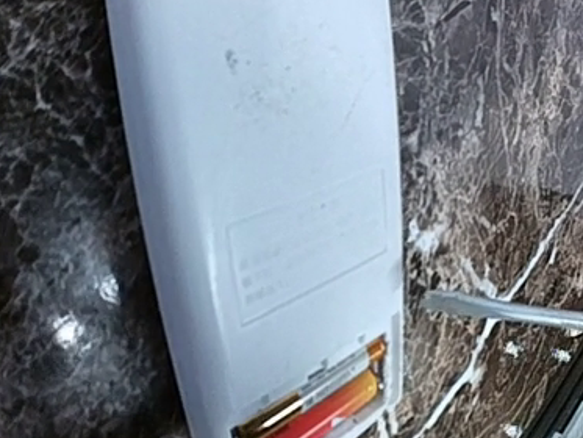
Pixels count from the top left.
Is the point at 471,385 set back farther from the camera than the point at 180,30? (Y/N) Y
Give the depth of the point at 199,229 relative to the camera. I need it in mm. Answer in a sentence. In camera coordinates, the point at 199,229 has a depth of 78 mm.
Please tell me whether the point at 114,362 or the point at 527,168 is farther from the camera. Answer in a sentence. Of the point at 114,362 and the point at 527,168, the more remote from the camera is the point at 527,168.
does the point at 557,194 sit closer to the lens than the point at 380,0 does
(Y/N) N
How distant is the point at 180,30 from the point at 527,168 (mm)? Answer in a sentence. The point at 527,168 and the point at 180,30 sit about 163 mm from each other.
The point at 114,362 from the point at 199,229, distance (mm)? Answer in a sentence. Measured point to point, the point at 114,362 and the point at 199,229 are 34 mm apart.
